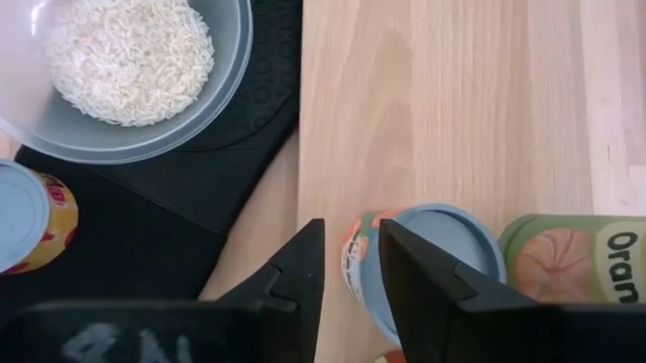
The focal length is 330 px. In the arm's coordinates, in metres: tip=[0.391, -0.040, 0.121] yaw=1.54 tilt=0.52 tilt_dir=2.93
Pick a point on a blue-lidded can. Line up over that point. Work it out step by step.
Blue-lidded can: at (440, 222)
Going straight down, the gripper lands at: (324, 233)
Error right in the image: about 0.046 m
Error up in the image: about 0.005 m
Image right, in the arm's axes = (cos(yaw), sin(yaw)) = (cos(1.54), sin(1.54)) = (0.031, 1.000)
Image up, in the arm's axes = (-sin(yaw), cos(yaw)) = (-1.000, 0.031)
Move = error right * image right + error up * image up = 0.046 * (0.031, 1.000) + 0.005 * (-1.000, 0.031) = (-0.004, 0.046) m
New position = tip + move = (0.391, -0.040) + (-0.004, 0.046) = (0.387, 0.006) m
Length of the move = sqrt((-0.004)^2 + 0.046^2) = 0.046 m
Lined up to begin with (within 0.02 m)? 0.046 >= 0.02, so no
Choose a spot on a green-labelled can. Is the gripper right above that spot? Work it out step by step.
Green-labelled can: at (575, 255)
Going straight down, the gripper lands at: (324, 233)
Error right in the image: about 0.113 m
Error up in the image: about -0.010 m
Image right, in the arm's axes = (cos(yaw), sin(yaw)) = (cos(1.54), sin(1.54)) = (0.031, 1.000)
Image up, in the arm's axes = (-sin(yaw), cos(yaw)) = (-1.000, 0.031)
Move = error right * image right + error up * image up = 0.113 * (0.031, 1.000) + (-0.010) * (-1.000, 0.031) = (0.014, 0.113) m
New position = tip + move = (0.391, -0.040) + (0.014, 0.113) = (0.405, 0.073) m
Length of the move = sqrt(0.014^2 + 0.113^2) = 0.114 m
Lined up (within 0.02 m)? 0.114 >= 0.02, so no
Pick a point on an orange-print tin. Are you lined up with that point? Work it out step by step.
Orange-print tin: at (38, 208)
Going straight down, the gripper lands at: (324, 233)
Error right in the image: about -0.157 m
Error up in the image: about 0.013 m
Image right, in the arm's axes = (cos(yaw), sin(yaw)) = (cos(1.54), sin(1.54)) = (0.031, 1.000)
Image up, in the arm's axes = (-sin(yaw), cos(yaw)) = (-1.000, 0.031)
Move = error right * image right + error up * image up = -0.157 * (0.031, 1.000) + 0.013 * (-1.000, 0.031) = (-0.018, -0.157) m
New position = tip + move = (0.391, -0.040) + (-0.018, -0.157) = (0.373, -0.197) m
Length of the move = sqrt((-0.018)^2 + (-0.157)^2) = 0.158 m
Lined up (within 0.02 m)? 0.158 >= 0.02, so no
